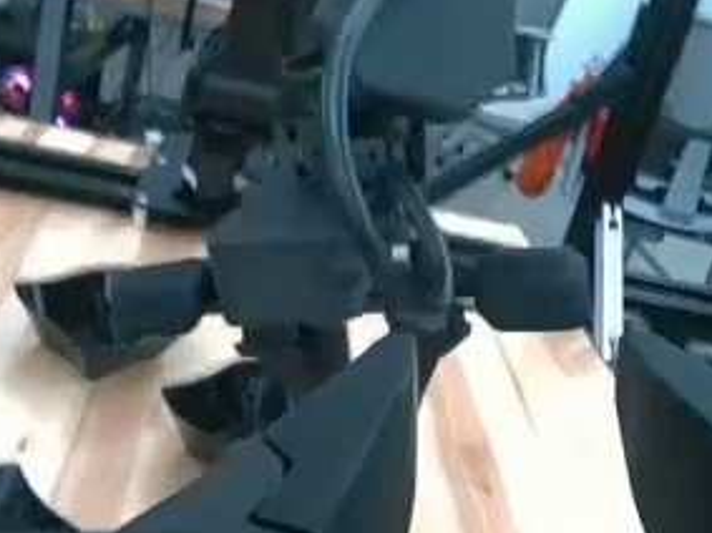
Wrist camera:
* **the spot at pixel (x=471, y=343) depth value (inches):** 27
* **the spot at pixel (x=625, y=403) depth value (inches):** 4
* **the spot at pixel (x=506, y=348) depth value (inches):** 27
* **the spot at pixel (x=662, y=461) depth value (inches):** 3
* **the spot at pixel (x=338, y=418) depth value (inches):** 3
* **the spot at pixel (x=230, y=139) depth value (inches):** 29
